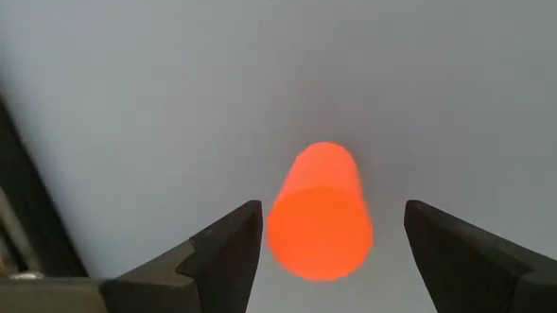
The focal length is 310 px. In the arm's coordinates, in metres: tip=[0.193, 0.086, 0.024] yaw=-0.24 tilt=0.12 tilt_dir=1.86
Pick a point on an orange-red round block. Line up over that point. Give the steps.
Orange-red round block: at (321, 221)
Where the gripper would land: (333, 215)
Error right in the image ≈ -0.004 m
Error up in the image ≈ 0.011 m
Image right, in the arm's axes = (cos(yaw), sin(yaw)) = (cos(-0.24), sin(-0.24)) = (0.971, -0.238)
Image up, in the arm's axes = (-sin(yaw), cos(yaw)) = (0.238, 0.971)
Move = error right × image right + error up × image up = -0.004 × (0.971, -0.238) + 0.011 × (0.238, 0.971) = (-0.001, 0.012) m
Goal = tip + move = (0.193, 0.086) + (-0.001, 0.012) = (0.192, 0.098) m
Distance to move = √((-0.001)² + 0.012²) = 0.012 m
Already lined up (within 0.02 m)? 0.012 < 0.02, so yes
